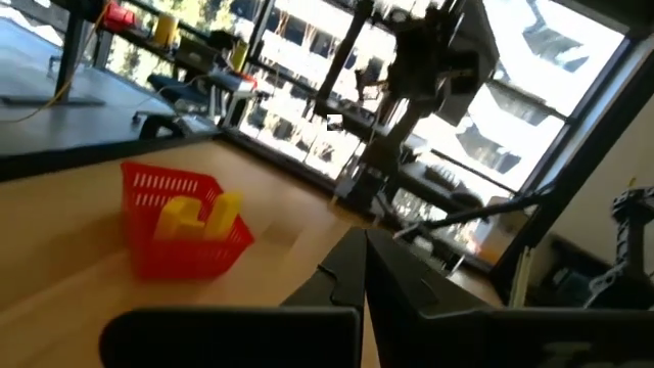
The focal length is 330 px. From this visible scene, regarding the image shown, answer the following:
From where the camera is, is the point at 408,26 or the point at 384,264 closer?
the point at 384,264

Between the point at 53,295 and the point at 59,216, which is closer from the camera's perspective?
the point at 53,295

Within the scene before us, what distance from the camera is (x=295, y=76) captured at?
11.010 feet

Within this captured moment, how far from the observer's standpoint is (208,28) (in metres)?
3.381

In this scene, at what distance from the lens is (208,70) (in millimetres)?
2006

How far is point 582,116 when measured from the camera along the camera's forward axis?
10.046 feet

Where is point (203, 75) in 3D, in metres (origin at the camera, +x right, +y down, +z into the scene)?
(-0.771, -0.685, 2.007)

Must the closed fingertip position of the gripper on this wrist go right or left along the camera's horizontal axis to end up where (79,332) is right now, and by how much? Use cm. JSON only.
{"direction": "left", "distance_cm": 19.8}

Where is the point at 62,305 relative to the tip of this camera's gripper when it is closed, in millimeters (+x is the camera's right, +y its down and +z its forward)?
(-221, 74, 148)

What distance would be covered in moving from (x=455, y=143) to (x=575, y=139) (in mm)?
1058

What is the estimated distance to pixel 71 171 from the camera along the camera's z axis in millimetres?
415

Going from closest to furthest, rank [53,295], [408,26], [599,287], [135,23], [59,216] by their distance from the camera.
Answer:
[53,295] → [59,216] → [408,26] → [599,287] → [135,23]

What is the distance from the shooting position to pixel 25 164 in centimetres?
36.7

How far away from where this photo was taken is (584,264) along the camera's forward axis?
9.800 ft

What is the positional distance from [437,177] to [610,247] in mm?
2550

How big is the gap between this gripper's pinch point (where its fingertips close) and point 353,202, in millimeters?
650

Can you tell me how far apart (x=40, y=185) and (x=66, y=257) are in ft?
0.414

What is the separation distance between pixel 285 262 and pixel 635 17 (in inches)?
148.34

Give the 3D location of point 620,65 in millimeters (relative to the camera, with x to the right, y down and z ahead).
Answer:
(2521, -1051, 2832)

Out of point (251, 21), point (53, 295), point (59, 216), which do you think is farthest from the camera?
point (251, 21)

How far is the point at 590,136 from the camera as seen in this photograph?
638 millimetres

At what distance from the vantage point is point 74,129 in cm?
237.6

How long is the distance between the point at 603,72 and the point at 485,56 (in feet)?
8.486

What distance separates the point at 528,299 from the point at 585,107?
3.188 metres

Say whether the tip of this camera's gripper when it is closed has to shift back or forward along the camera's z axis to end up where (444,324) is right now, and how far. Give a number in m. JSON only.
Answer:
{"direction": "back", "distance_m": 0.063}

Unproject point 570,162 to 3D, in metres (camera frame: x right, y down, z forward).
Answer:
(0.485, -0.051, 0.659)
